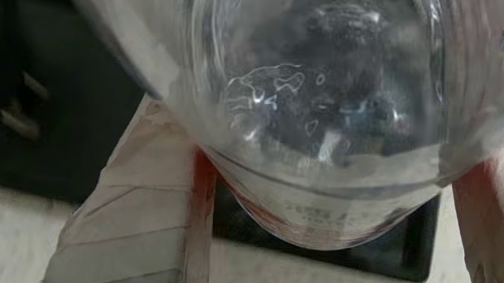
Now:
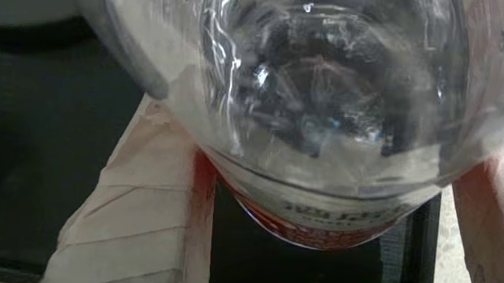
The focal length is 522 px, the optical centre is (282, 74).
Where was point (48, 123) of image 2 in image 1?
[98, 71]
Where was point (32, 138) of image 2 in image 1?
[84, 84]
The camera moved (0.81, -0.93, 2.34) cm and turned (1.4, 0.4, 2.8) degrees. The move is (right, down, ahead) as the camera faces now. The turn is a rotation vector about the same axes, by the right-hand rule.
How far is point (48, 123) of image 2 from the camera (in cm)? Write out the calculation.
Match in image 1: (98, 71)
Lens distortion: small
Corrected for the turn = (98, 71) rotated by (-1.4, -0.4, -2.8) degrees = (94, 93)
Shift in x = 94 - 48 = 46 px
Pixels from centre = 94 - 282 = -188 px
Depth = (focal length * move right - pixels from centre * move ahead) / shift = (522 * 0.81 - (-188) * 2.34) / 46 = (422.82 - (-439.92)) / 46 = 862.74 / 46 = 18.8 cm
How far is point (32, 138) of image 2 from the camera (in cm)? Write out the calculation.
Match in image 1: (84, 84)
Lens distortion: small
Corrected for the turn = (84, 84) rotated by (-1.4, -0.4, -2.8) degrees = (81, 107)
Shift in x = 81 - 32 = 49 px
Pixels from centre = 81 - 282 = -201 px
Depth = (focal length * move right - pixels from centre * move ahead) / shift = (522 * 0.81 - (-201) * 2.34) / 49 = (422.82 - (-470.34)) / 49 = 893.16 / 49 = 18.2 cm
